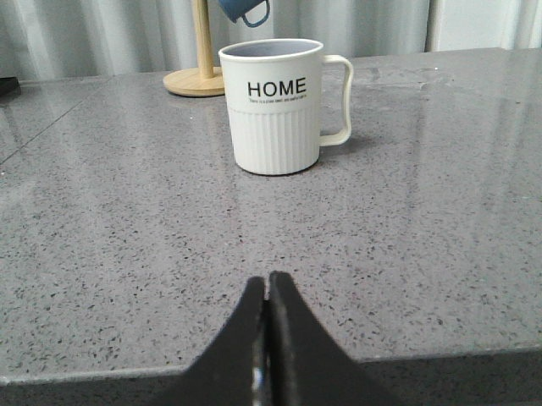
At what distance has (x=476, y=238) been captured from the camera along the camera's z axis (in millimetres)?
254

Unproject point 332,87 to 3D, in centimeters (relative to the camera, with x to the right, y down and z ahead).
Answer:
(8.8, -14.6, 57.6)

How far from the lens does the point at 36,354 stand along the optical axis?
19.6cm

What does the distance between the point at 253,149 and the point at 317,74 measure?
7.6 cm

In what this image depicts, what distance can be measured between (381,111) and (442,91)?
109 mm

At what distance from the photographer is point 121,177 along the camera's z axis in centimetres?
36.1

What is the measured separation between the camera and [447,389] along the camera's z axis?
191 mm

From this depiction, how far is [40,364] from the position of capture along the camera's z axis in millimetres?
191

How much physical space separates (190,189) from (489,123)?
30.3 centimetres

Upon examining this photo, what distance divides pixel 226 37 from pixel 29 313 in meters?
0.604

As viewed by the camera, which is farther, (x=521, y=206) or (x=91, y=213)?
(x=91, y=213)

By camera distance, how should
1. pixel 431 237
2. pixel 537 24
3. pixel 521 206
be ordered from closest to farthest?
pixel 431 237, pixel 521 206, pixel 537 24

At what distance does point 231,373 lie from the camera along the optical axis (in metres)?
0.068

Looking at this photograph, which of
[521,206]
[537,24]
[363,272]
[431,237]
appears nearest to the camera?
[363,272]

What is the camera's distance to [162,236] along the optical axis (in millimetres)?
277

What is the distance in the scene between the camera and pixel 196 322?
0.208 meters

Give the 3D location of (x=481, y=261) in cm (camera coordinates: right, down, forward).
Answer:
(11.9, 3.8, 23.5)

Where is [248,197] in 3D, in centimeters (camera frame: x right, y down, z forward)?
(-1.5, 0.3, 31.7)

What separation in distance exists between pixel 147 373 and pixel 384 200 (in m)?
0.193

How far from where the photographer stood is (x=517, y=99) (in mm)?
480

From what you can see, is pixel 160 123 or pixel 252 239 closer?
pixel 252 239

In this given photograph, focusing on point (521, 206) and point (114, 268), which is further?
point (521, 206)

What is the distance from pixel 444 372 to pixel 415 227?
101 mm
